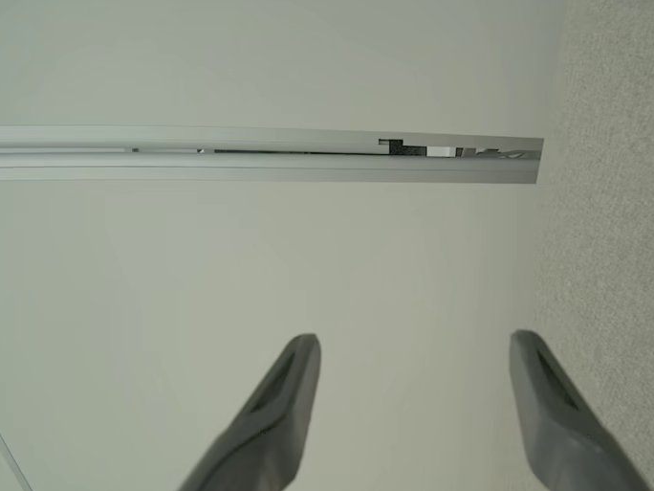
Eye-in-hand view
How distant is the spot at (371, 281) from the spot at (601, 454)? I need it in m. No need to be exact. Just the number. 0.61
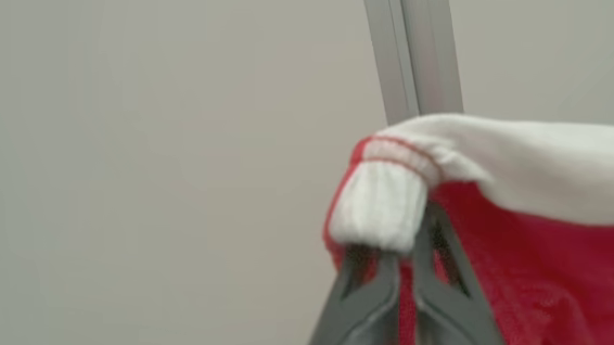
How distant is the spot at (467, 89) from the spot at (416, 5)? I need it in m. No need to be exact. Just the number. 0.07
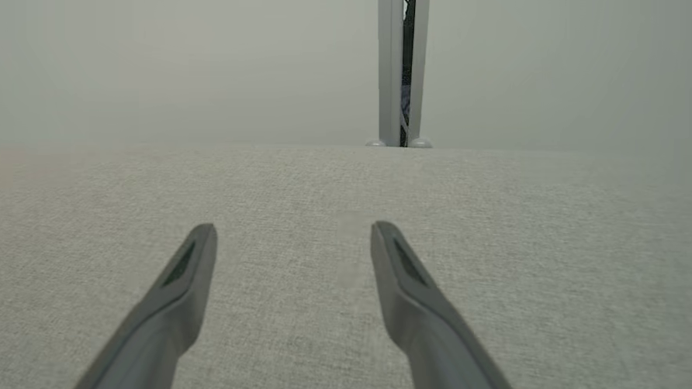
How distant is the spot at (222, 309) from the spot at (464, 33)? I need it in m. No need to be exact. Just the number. 0.49
